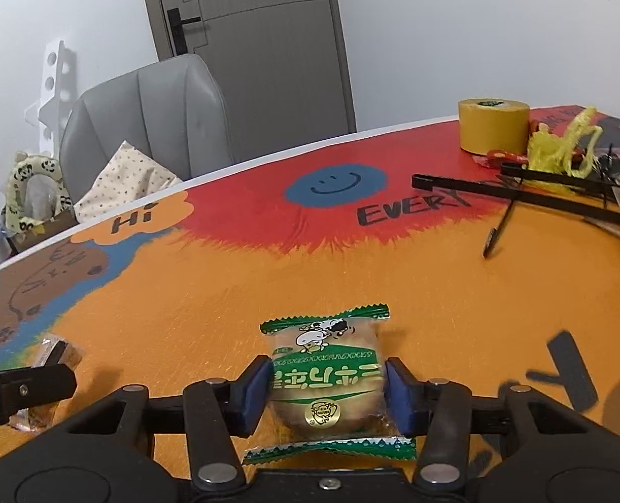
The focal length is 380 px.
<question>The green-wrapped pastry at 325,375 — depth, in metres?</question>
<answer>~0.129 metres</answer>
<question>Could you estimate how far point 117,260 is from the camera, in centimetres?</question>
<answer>~31.7 centimetres</answer>
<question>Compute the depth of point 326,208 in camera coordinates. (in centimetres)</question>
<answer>~31.7 centimetres</answer>
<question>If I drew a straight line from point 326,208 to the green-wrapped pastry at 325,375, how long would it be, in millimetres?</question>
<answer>~205 millimetres</answer>
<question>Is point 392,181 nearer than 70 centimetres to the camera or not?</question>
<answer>yes</answer>
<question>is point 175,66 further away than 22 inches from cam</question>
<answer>yes</answer>
